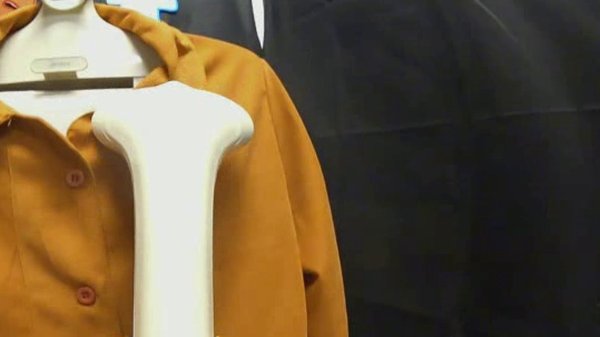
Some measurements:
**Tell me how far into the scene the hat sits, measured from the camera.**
The camera can't see the hat from here.

**what is distance of the point at [210, 30] to the camera**
Around 1.01 m.

**Give a pixel on the steamer, and its distance along the optical axis in m.**
[173, 263], 0.12 m

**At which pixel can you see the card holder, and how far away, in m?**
I can't see the card holder here.

